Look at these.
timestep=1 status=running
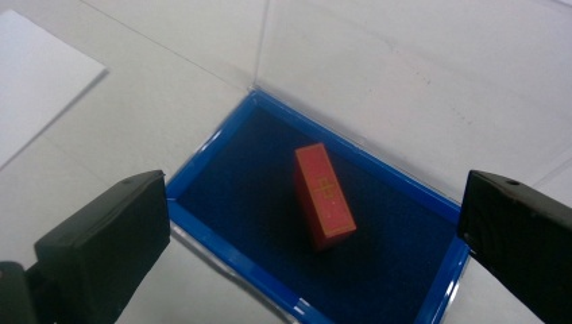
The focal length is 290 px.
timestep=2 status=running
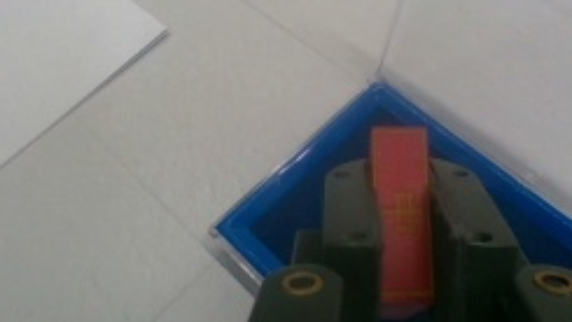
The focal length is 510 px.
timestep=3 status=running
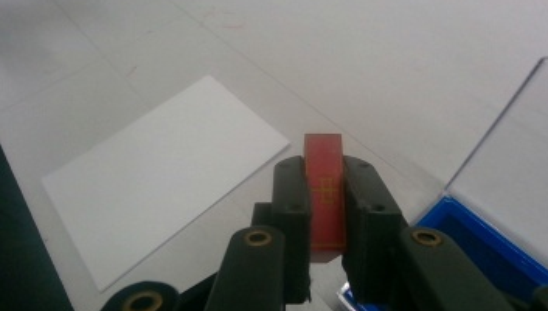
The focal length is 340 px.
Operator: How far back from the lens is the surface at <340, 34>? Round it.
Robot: about 12 in
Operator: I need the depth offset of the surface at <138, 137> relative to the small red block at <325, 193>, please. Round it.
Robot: about 7 in
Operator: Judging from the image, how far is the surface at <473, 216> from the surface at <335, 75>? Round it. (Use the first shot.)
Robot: about 5 in
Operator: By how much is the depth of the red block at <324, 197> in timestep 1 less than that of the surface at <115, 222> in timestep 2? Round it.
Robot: 4 in
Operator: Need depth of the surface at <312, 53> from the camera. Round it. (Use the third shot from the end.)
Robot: about 8 in
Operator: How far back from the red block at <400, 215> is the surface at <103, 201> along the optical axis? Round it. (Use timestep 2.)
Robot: about 5 in
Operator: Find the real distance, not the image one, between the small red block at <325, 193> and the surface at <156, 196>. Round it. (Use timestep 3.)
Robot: about 7 in
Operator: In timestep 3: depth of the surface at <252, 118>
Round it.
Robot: about 10 in
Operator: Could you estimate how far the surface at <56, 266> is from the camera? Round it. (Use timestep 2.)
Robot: about 8 in
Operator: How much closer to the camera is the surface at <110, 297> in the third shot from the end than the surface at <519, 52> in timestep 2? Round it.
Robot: 6 in
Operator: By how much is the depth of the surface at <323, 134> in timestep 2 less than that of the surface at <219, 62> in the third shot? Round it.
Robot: 5 in
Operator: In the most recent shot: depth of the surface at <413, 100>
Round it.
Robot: about 10 in
